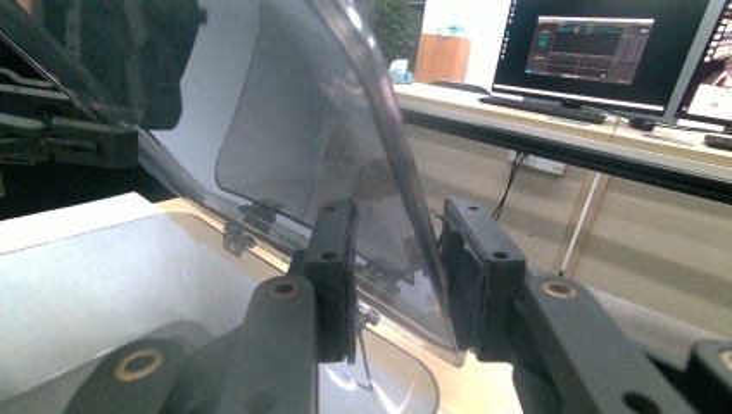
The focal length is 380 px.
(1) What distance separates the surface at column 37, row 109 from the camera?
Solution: roughly 0.2 m
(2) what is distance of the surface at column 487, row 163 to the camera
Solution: roughly 1.3 m
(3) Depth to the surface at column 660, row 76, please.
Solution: roughly 1.2 m
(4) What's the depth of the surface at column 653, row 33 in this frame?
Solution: roughly 1.2 m
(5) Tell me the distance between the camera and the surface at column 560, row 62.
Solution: roughly 1.4 m
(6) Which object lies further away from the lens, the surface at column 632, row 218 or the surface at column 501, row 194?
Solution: the surface at column 501, row 194
